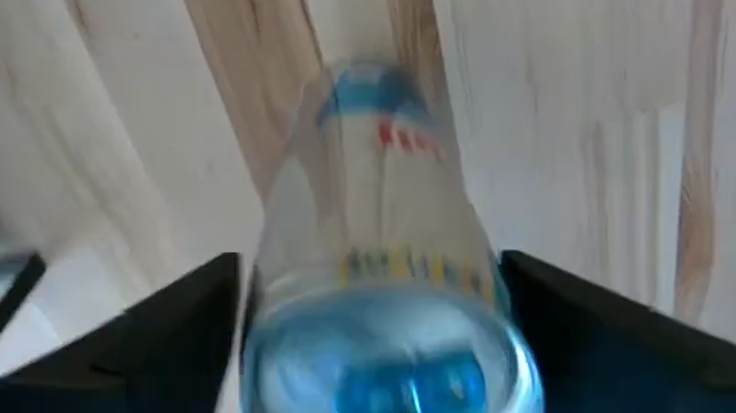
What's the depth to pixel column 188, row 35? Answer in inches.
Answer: approx. 7 in
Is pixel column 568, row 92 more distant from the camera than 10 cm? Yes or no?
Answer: yes
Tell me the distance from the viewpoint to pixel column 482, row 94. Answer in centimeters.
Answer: approx. 19 cm
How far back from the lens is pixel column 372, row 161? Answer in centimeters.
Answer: approx. 12 cm
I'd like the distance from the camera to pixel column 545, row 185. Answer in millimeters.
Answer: approx. 213 mm
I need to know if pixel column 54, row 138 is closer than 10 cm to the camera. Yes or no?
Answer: no
